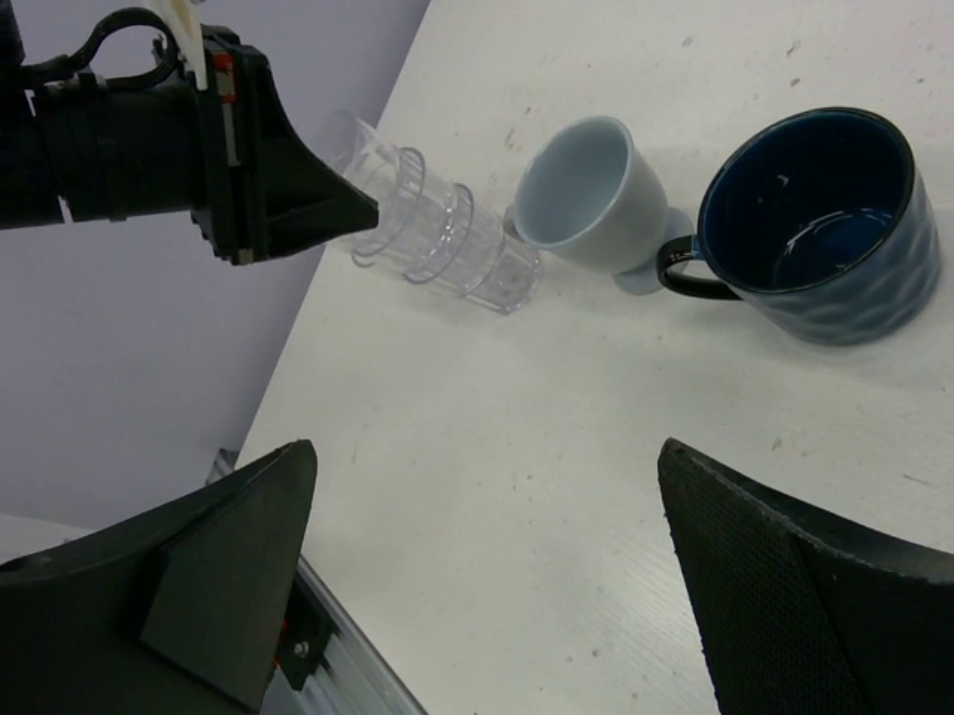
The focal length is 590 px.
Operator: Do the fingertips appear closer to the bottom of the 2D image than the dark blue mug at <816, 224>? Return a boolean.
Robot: true
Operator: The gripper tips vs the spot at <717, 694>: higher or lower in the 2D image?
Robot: higher
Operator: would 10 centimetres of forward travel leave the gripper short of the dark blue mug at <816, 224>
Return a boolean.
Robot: true
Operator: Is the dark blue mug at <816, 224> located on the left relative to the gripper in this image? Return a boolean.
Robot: false
